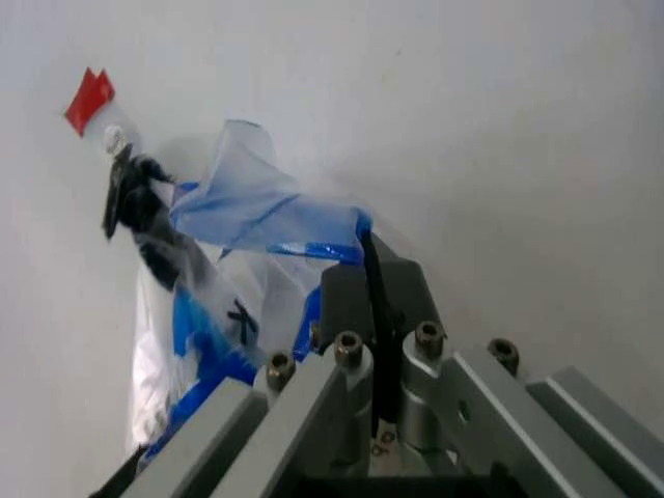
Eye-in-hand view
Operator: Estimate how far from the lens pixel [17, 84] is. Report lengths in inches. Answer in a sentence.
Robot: The camera sees pixel [17, 84] at a depth of 14.0 in.
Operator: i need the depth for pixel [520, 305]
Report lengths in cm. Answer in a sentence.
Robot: The camera is separated from pixel [520, 305] by 31.3 cm.
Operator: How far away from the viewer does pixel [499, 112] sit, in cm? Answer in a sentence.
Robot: Along the camera's viewing axis, pixel [499, 112] is 29.0 cm out.
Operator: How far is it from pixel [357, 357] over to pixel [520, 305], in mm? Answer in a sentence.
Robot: Pixel [357, 357] and pixel [520, 305] sit about 283 mm from each other.
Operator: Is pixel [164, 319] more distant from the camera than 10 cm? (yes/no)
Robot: yes
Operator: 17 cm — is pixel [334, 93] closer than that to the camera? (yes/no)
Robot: no
